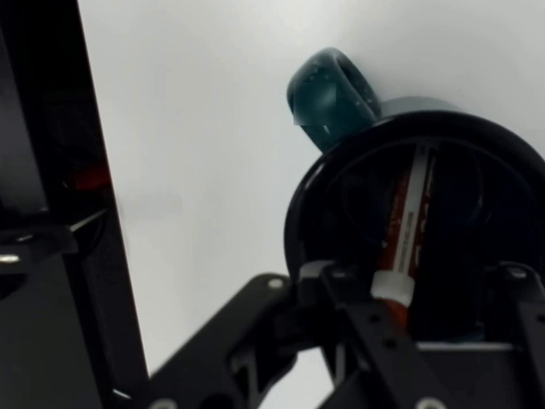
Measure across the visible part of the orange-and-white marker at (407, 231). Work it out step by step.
Physical span ≈ 1.5 cm
Opposite edges: (387, 227), (423, 235)
Apparent span = √((423 − 387)² + (235 − 227)²) = 37 px
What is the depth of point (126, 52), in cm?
23.5
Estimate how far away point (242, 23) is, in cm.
22.1
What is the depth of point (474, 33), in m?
0.209
